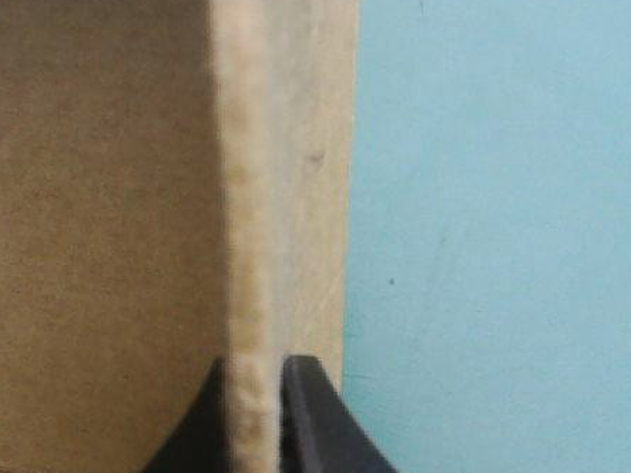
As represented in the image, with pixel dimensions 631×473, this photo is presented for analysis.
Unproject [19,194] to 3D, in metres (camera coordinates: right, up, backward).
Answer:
(-0.080, 0.011, -0.185)

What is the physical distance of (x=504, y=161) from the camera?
0.413 meters

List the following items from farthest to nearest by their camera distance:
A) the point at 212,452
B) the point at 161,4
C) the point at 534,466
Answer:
1. the point at 534,466
2. the point at 161,4
3. the point at 212,452

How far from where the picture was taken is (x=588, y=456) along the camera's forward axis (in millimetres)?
375

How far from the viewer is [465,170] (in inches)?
16.25

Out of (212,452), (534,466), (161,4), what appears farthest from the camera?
(534,466)

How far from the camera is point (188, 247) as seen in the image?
184mm

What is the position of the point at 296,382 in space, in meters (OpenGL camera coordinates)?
(-0.003, -0.022, -0.107)

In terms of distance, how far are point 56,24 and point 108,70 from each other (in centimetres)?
1.8

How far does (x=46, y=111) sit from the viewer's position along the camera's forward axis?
181 mm

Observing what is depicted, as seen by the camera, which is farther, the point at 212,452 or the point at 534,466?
the point at 534,466

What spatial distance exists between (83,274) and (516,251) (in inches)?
10.83

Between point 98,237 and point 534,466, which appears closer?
point 98,237

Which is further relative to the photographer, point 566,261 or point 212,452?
point 566,261

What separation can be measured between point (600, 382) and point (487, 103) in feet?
0.541

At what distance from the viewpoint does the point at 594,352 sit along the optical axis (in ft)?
1.270

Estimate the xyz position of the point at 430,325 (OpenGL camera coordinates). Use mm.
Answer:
(63, -49, -393)

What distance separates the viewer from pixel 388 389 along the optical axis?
386mm

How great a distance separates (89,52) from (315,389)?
0.116 meters

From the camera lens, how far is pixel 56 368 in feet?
0.630

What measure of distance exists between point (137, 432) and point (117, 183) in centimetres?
7.0

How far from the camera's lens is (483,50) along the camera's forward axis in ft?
1.400

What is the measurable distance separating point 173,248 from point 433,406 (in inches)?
9.43
